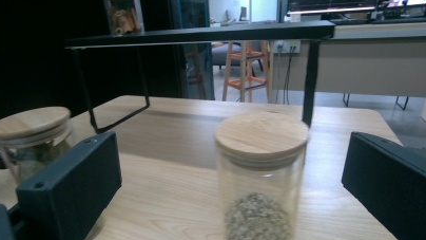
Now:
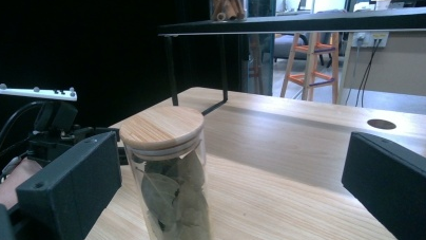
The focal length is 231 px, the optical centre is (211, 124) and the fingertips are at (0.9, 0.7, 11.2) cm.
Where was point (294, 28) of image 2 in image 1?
[193, 39]
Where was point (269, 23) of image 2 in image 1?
[165, 36]
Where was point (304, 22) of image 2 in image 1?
[197, 34]
